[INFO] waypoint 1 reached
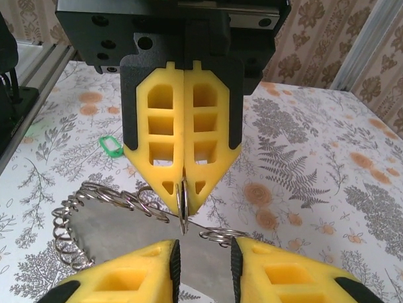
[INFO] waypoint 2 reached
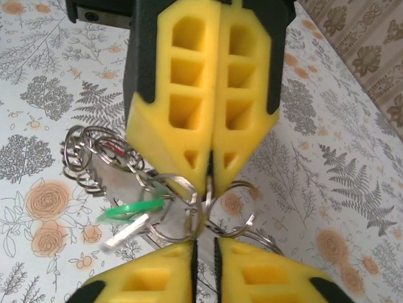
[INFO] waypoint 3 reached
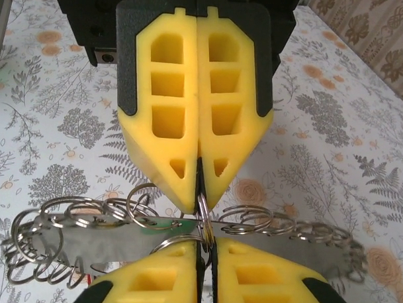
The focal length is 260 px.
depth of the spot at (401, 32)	52.9 cm
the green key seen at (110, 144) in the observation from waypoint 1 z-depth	37.6 cm
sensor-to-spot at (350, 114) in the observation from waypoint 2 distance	48.6 cm
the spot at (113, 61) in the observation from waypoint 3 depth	13.6 cm
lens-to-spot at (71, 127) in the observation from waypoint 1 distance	39.0 cm
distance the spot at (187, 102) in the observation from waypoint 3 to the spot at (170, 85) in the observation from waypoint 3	0.9 cm
